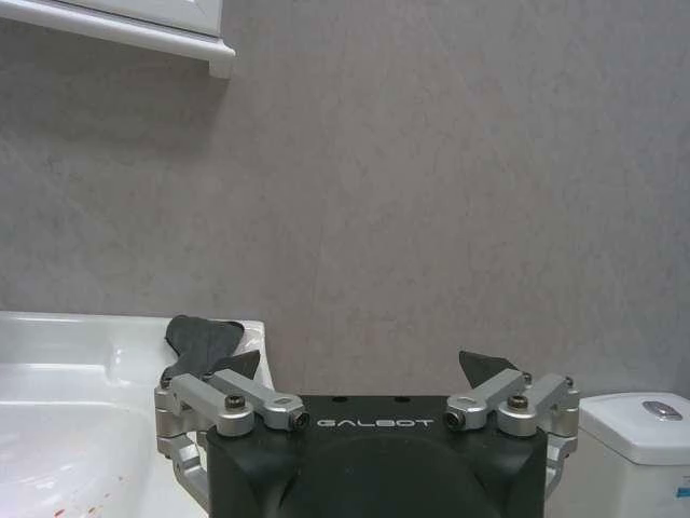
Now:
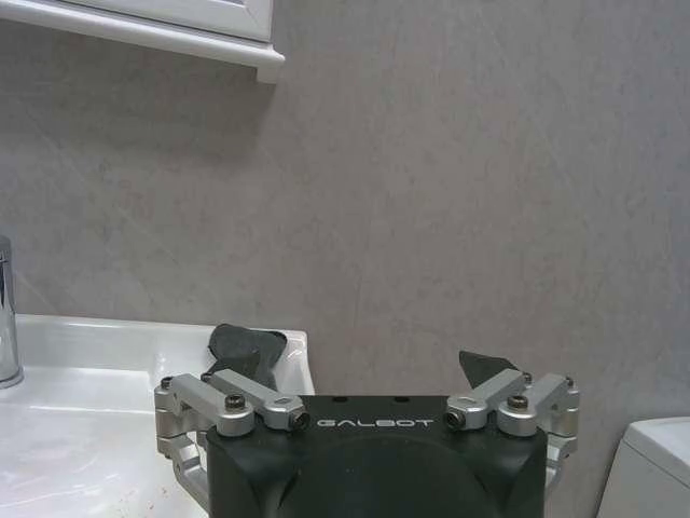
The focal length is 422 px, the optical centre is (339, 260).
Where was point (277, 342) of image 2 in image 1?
[236, 332]
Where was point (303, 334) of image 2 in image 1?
[260, 323]
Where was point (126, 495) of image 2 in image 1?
[81, 485]
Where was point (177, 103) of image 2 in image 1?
[129, 95]
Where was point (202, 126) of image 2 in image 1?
[155, 119]
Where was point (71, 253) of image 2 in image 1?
[20, 246]
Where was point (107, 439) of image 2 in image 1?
[60, 432]
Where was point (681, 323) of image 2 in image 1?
[616, 306]
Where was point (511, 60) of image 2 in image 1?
[455, 60]
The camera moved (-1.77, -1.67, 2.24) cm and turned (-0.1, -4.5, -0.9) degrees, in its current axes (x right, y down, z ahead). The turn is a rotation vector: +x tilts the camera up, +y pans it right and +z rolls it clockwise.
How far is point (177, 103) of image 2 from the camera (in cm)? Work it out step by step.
Match in image 1: (129, 95)
Lens distortion: small
Corrected for the turn = (129, 95) rotated by (0.1, 4.5, 0.9) degrees = (171, 97)
Disparity in x = 171 - 177 = -6 px, too small to triangulate
Depth by eye ~ 57.4 cm
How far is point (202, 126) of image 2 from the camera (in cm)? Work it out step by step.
Match in image 1: (155, 119)
Lens distortion: small
Corrected for the turn = (155, 119) rotated by (0.1, 4.5, 0.9) degrees = (195, 120)
Disparity in x = 195 - 202 = -7 px, too small to triangulate
Depth by eye ~ 58.8 cm
